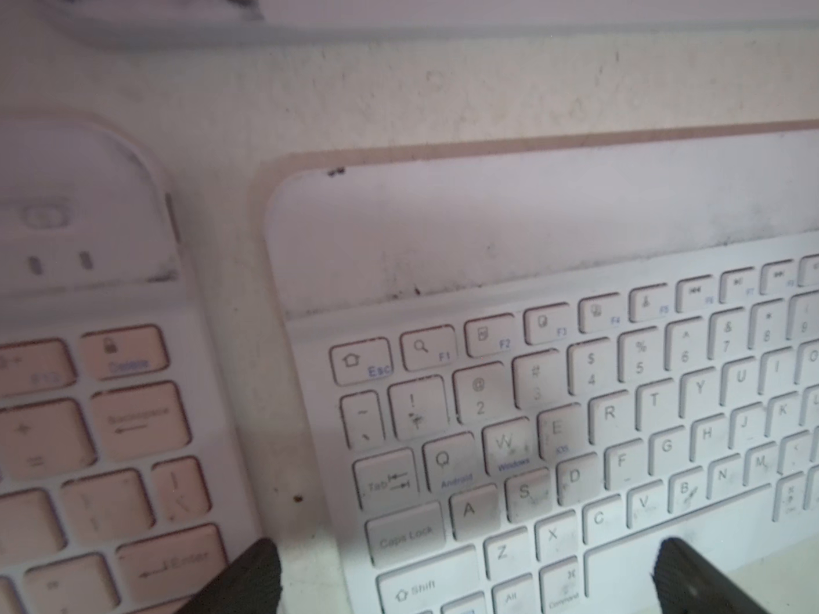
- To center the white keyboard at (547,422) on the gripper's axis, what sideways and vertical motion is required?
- right: 2.6 cm; up: 1.2 cm
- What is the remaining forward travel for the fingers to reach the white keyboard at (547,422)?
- 3.6 cm
